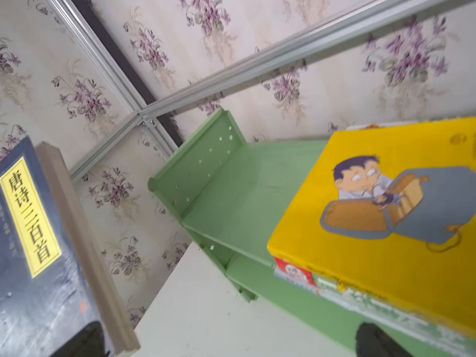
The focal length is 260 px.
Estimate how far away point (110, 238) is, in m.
0.75
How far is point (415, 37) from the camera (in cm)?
38.7
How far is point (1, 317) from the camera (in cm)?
20.6
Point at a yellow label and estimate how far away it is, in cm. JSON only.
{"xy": [39, 242], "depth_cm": 21.2}
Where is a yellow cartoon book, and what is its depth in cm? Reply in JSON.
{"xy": [442, 216], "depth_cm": 16.9}
